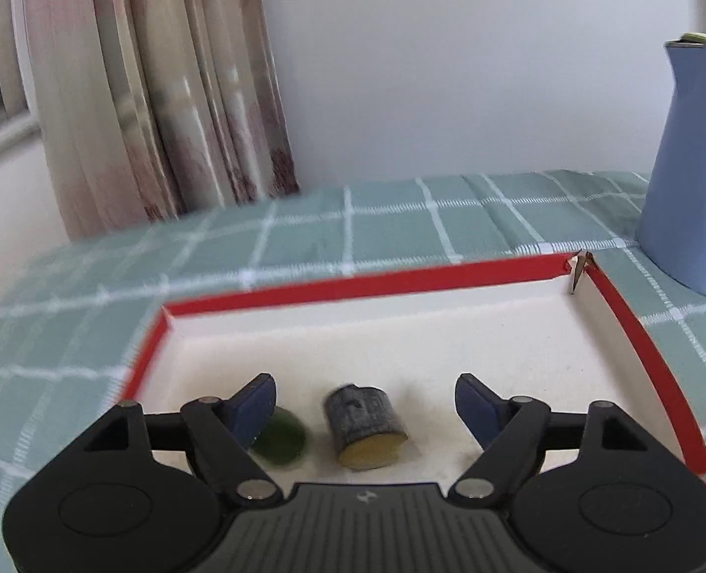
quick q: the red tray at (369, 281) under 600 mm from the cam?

yes

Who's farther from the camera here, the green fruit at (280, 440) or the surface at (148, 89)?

The surface at (148, 89) lies farther out.

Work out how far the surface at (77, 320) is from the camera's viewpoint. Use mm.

It's roughly 314 mm from the lens.

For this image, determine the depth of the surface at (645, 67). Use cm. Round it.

The surface at (645, 67) sits about 69 cm away.

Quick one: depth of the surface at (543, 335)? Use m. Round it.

0.22 m or so.

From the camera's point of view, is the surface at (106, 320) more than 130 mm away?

yes

